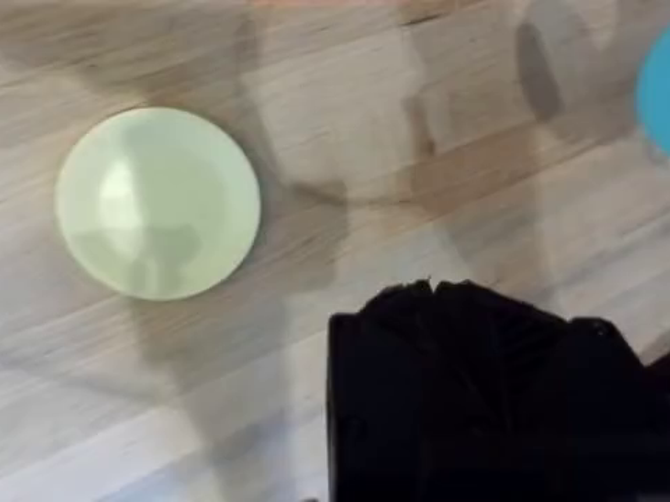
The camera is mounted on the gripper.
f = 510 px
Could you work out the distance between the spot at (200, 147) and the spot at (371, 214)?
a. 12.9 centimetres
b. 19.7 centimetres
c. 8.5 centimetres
a. 12.9 centimetres
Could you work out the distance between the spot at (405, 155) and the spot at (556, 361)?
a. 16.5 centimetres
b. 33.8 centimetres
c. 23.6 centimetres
c. 23.6 centimetres
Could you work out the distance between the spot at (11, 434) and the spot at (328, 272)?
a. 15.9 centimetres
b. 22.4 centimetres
b. 22.4 centimetres
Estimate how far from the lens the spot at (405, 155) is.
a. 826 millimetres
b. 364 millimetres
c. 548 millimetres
b. 364 millimetres
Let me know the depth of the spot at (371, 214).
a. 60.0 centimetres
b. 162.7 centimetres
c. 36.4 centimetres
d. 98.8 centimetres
c. 36.4 centimetres
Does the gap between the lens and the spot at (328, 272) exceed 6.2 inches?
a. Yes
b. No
a. Yes
